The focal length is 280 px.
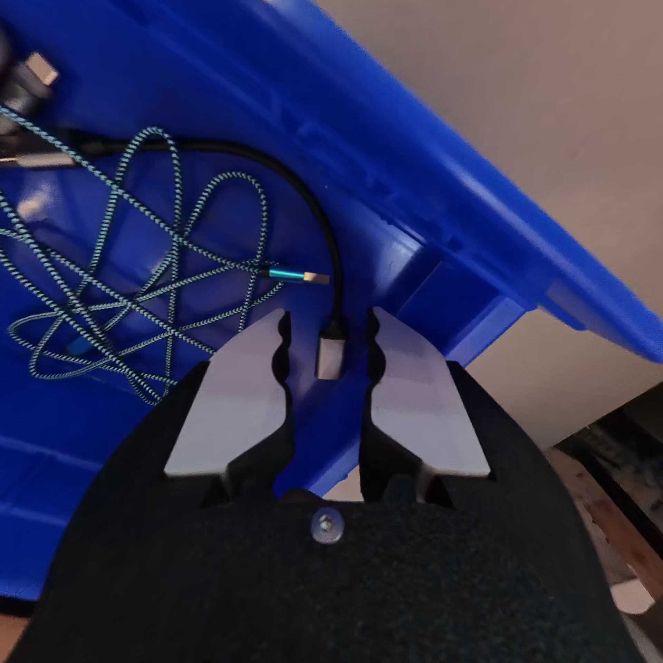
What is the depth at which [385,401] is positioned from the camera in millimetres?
78

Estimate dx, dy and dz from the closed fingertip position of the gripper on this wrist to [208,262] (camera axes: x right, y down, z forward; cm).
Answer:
(-6.3, -2.6, 0.2)

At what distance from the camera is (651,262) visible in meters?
0.149

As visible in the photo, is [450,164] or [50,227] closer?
[450,164]

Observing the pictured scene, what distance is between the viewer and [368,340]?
0.393 ft

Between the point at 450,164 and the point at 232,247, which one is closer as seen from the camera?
the point at 450,164

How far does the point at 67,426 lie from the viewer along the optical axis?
0.523ft

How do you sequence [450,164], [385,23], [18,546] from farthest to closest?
[18,546] > [385,23] > [450,164]

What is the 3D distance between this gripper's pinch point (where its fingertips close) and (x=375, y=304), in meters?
0.032

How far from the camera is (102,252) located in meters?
0.143

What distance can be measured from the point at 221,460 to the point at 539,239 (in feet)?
0.247

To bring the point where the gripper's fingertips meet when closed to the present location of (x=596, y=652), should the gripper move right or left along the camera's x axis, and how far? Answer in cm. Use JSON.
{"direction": "right", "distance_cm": 3.6}

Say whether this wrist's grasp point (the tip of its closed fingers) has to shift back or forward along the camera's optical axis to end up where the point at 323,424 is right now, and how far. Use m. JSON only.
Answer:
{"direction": "forward", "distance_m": 0.040}

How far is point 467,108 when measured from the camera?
0.116 meters

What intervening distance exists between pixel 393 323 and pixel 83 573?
0.104m

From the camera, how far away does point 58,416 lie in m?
0.160

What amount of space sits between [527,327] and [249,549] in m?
0.187

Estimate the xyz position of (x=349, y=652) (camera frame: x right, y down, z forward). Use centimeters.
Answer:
(0.2, 4.2, 3.7)

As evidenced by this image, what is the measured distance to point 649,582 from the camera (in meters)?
1.421

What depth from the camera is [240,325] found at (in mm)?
154

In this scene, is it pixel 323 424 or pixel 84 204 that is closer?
pixel 84 204

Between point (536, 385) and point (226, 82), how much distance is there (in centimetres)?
23.4

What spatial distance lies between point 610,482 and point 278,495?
185.7 cm

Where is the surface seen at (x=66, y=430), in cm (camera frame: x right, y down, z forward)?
(-15.1, 5.6, 15.8)

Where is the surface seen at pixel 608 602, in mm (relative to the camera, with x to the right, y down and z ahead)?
(44, 43, 44)

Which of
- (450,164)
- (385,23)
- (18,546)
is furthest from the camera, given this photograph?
(18,546)

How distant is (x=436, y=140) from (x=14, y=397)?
0.765ft
